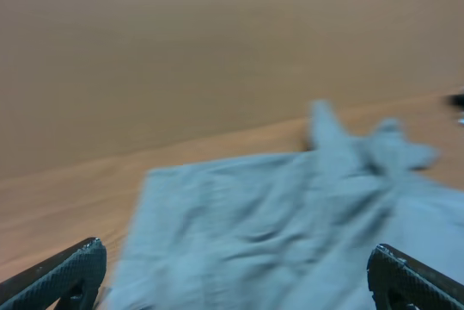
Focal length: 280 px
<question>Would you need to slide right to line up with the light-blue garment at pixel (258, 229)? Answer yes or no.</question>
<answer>Yes.</answer>
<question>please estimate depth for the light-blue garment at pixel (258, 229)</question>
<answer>Approximately 33.9 centimetres.</answer>
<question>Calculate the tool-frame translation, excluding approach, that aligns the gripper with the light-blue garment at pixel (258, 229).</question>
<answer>Right: 2.3 centimetres; down: 15.7 centimetres.</answer>
